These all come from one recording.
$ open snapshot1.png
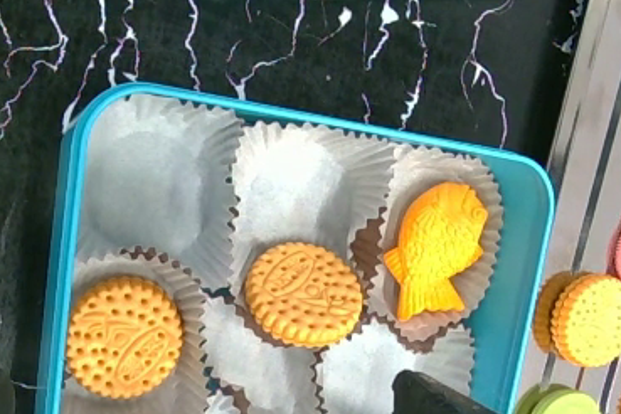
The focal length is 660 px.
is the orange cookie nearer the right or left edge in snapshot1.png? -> left
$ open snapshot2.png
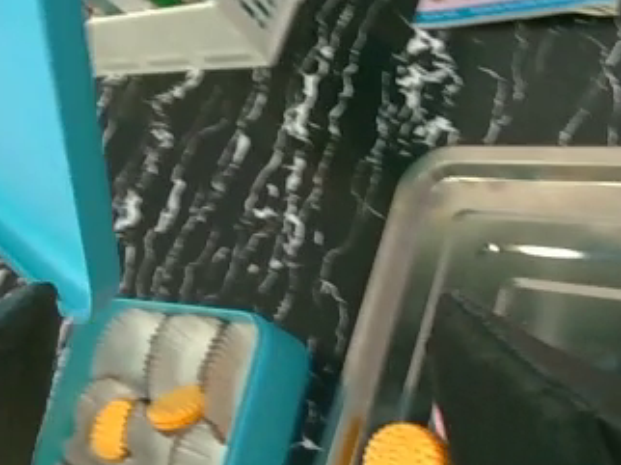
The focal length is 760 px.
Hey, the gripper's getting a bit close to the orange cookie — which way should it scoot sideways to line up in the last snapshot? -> left
